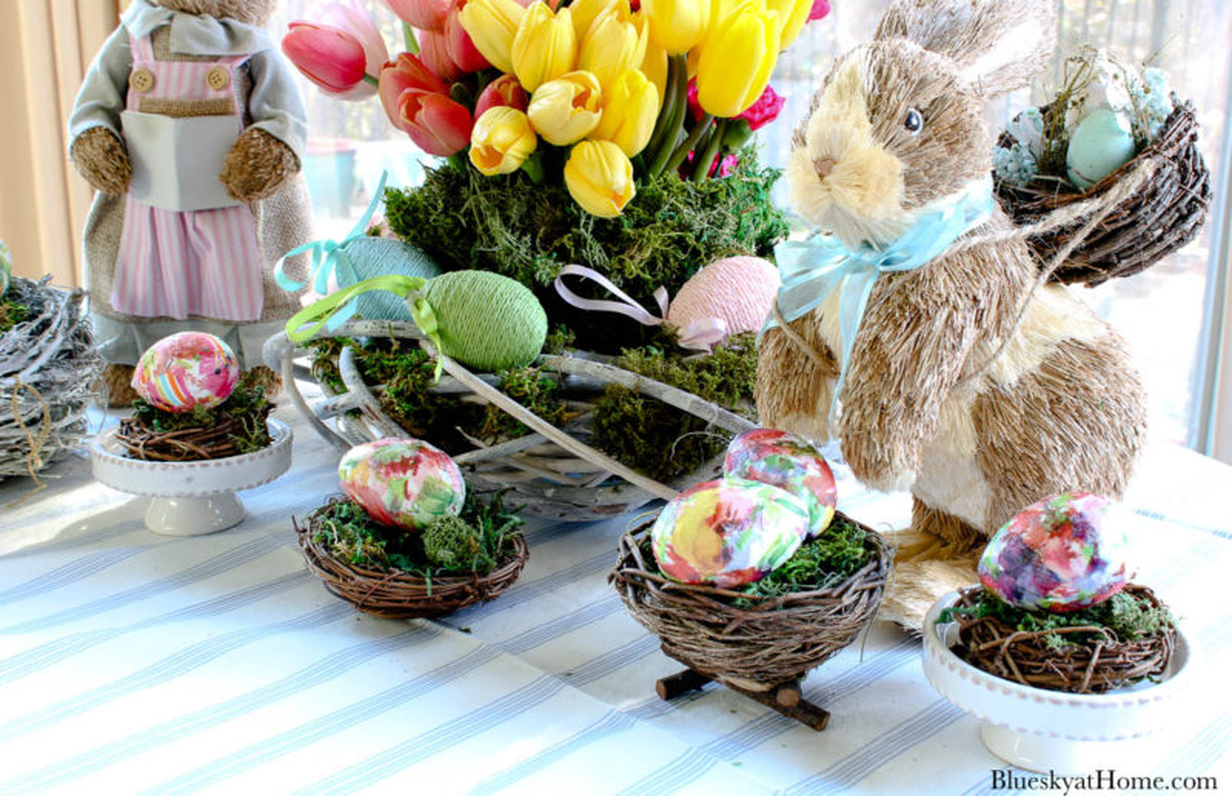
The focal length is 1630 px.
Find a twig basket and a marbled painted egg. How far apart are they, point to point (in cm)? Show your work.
Twig basket: at (524, 459), depth ≈ 82.0 cm
Marbled painted egg: at (727, 531), depth ≈ 64.3 cm
Difference across the image ≈ 9.3 cm
Depth difference = 82.0 − 64.3 = 17.7 cm
Distance = √(difference across the image² + depth difference²) = √(9.3² + 17.7²) = 20.0 cm
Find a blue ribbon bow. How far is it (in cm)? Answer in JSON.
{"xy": [867, 264], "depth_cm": 69.5}
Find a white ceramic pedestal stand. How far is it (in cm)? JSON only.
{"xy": [1057, 713], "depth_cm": 61.9}
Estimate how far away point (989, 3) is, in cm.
68.7
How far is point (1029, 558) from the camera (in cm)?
63.1
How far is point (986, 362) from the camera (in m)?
0.70
